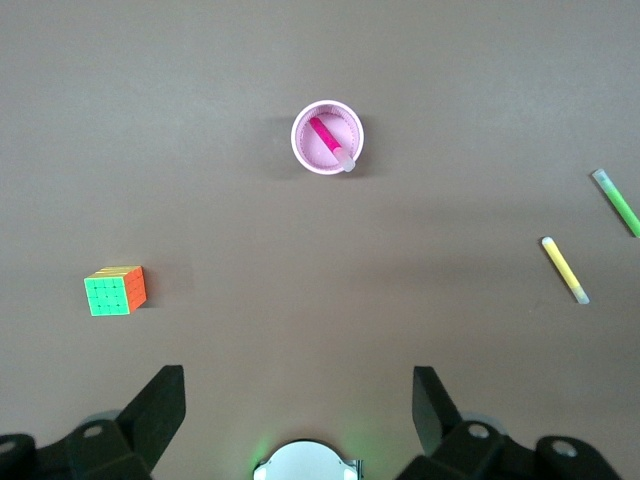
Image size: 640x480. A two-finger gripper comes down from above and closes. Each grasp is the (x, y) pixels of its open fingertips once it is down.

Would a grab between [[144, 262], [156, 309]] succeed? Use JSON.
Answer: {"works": false, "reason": "misses"}

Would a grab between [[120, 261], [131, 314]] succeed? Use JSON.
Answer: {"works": true}

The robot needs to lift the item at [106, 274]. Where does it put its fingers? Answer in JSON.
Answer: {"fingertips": [[96, 268], [140, 308]]}

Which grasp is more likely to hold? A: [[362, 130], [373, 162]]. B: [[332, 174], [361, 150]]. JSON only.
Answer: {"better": "B", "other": "misses"}

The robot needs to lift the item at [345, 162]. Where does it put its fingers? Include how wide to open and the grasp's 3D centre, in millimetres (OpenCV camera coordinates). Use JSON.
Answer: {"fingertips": [[332, 167], [354, 149]], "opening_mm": 37, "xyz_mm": [27, -111, 505]}

